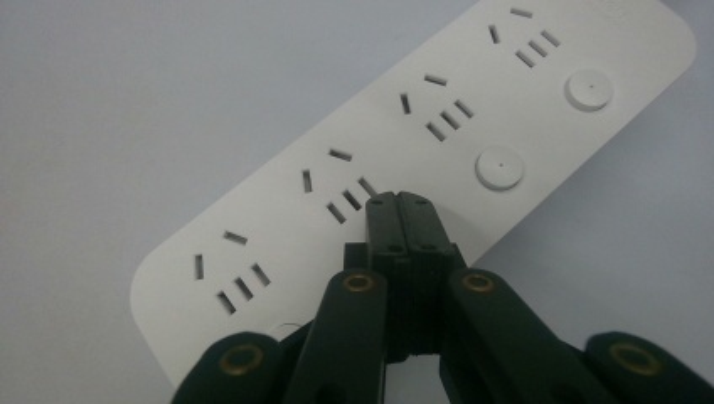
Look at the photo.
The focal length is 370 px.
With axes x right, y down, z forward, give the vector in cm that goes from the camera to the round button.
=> [4.4, -1.0, 11.3]
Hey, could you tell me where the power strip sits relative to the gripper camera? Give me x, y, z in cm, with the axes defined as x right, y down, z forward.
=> [2.7, -2.4, 11.9]
